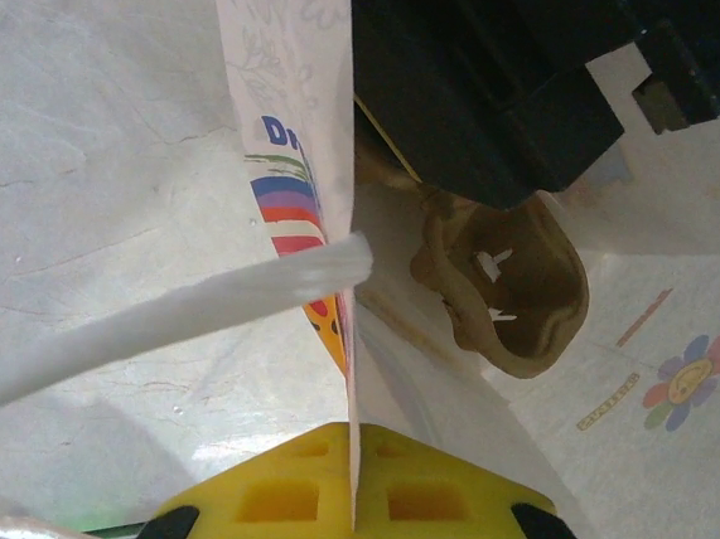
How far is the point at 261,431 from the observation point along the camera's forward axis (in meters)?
0.30

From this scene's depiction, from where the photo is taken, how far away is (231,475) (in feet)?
0.23

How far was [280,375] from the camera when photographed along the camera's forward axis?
306 millimetres

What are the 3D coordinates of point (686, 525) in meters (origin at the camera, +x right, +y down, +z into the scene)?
(0.223, 0.175, 0.341)

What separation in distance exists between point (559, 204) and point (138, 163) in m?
0.27

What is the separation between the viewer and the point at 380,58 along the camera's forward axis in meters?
0.11

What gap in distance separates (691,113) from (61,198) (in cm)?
30.8

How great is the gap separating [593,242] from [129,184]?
11.83 inches

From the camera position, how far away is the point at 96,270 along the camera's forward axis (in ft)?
0.95

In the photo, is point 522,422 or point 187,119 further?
point 522,422

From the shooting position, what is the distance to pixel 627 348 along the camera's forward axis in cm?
33.5

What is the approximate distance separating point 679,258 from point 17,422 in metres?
0.43

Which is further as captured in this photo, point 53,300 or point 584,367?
point 584,367

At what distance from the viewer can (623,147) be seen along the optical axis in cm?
32.2

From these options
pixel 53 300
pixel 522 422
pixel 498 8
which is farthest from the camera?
pixel 522 422

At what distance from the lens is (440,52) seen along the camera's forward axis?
0.10m

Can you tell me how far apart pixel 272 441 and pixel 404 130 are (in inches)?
9.36

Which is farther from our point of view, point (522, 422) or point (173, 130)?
point (522, 422)

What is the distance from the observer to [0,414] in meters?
0.28

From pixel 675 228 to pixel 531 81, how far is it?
0.30m

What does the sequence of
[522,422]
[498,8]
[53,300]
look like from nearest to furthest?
[498,8], [53,300], [522,422]

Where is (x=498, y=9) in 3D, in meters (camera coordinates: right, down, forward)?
(0.025, -0.047, 0.089)

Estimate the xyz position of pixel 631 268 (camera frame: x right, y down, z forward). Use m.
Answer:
(0.184, 0.000, 0.338)
